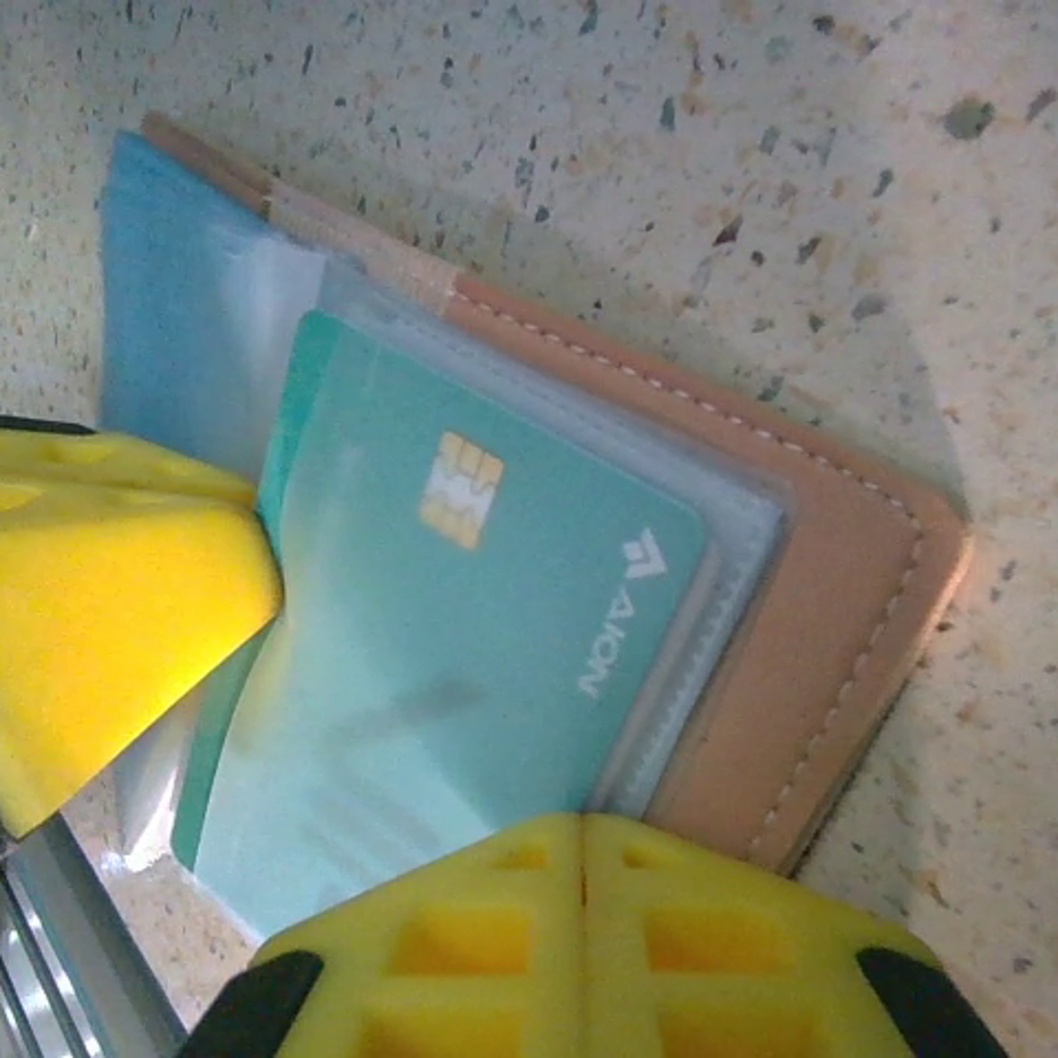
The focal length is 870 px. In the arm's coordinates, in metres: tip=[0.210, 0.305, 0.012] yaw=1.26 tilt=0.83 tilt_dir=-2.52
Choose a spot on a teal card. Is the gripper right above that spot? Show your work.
Teal card: at (483, 640)
Spot straight below the gripper: (620, 843)
Offset right in the image ≈ -0.010 m
Offset up in the image ≈ 0.023 m
Image right, in the arm's axes = (cos(yaw), sin(yaw)) = (cos(1.26), sin(1.26)) = (0.306, 0.952)
Image up, in the arm's axes = (-sin(yaw), cos(yaw)) = (-0.952, 0.306)
Move = offset right × image right + offset up × image up = -0.010 × (0.306, 0.952) + 0.023 × (-0.952, 0.306) = (-0.025, -0.002) m
Target = tip + move = (0.210, 0.305) + (-0.025, -0.002) = (0.185, 0.303) m
Length of the move = √((-0.025)² + (-0.002)²) = 0.025 m
Lined up (within 0.02 m)? 0.025 ≥ 0.02, so no
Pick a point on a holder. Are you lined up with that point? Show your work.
Holder: at (836, 594)
Spot straight below the gripper: (620, 843)
Offset right in the image ≈ 0.028 m
Offset up in the image ≈ 0.029 m
Image right, in the arm's axes = (cos(yaw), sin(yaw)) = (cos(1.26), sin(1.26)) = (0.306, 0.952)
Image up, in the arm's axes = (-sin(yaw), cos(yaw)) = (-0.952, 0.306)
Move = offset right × image right + offset up × image up = 0.028 × (0.306, 0.952) + 0.029 × (-0.952, 0.306) = (-0.019, 0.036) m
Target = tip + move = (0.210, 0.305) + (-0.019, 0.036) = (0.191, 0.341) m
Length of the move = √((-0.019)² + 0.036²) = 0.041 m
Lined up (within 0.02 m)? 0.041 ≥ 0.02, so no
